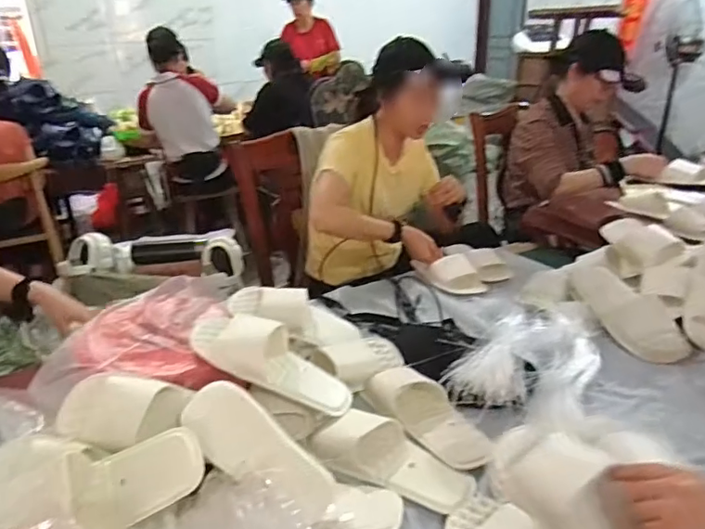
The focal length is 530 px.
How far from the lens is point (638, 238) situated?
1.105m

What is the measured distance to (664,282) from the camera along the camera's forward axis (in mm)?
1021

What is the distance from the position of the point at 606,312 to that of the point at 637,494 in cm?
53.0

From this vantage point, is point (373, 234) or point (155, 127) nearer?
point (373, 234)

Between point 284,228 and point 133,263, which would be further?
point 284,228

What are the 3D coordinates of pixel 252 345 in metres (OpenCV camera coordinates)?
(-0.149, 0.121, 0.793)

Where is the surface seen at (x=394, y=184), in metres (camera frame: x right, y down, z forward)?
(0.111, -0.211, 1.411)

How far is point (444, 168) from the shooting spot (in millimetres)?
2658

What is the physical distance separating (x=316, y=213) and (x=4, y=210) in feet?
5.495

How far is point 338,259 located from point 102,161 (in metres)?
1.532

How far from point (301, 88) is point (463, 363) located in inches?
80.21

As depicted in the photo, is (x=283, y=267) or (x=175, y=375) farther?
(x=283, y=267)

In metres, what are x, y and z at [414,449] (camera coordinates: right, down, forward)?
(0.088, 0.265, 0.766)

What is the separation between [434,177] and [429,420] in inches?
32.21

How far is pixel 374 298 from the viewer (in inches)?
47.51

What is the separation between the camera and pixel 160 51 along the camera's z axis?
2.211 m

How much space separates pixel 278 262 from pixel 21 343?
28.41 inches

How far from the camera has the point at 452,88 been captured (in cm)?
130.1

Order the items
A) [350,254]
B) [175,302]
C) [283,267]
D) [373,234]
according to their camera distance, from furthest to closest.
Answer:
1. [283,267]
2. [350,254]
3. [373,234]
4. [175,302]

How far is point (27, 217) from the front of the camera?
2.227m

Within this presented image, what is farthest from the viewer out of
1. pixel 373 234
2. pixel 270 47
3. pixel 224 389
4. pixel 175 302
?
pixel 270 47

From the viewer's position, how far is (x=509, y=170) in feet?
5.714

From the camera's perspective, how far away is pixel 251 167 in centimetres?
150.6
